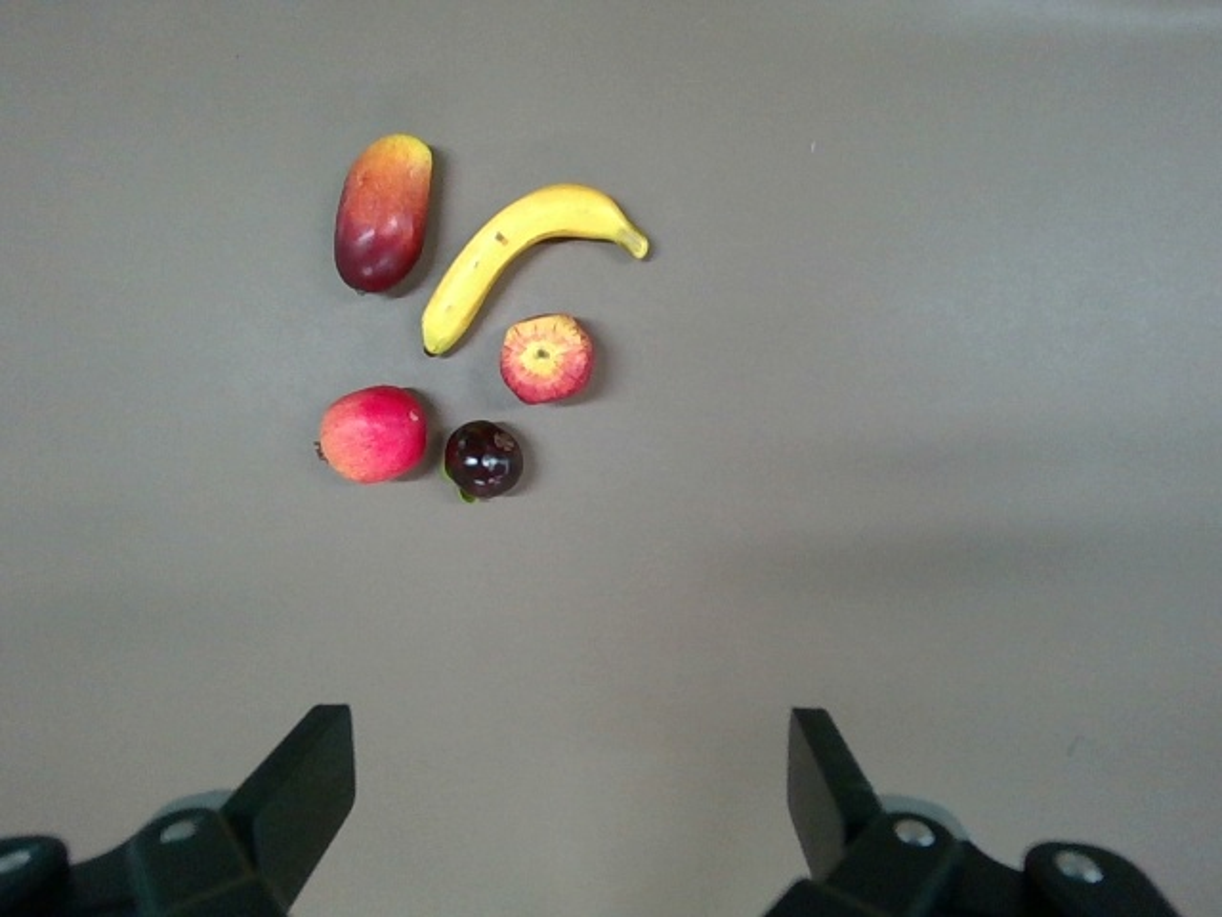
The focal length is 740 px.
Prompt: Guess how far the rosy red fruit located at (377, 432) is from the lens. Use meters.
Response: 0.549 m.

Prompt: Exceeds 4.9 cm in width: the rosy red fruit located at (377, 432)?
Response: Yep.

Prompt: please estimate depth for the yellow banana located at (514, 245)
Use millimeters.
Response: 559 mm.

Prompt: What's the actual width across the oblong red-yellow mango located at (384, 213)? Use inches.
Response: 2.5 in.

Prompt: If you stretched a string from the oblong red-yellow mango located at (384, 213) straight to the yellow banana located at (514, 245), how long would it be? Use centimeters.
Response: 9.7 cm.

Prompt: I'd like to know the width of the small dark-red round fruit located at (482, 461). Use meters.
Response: 0.059 m.

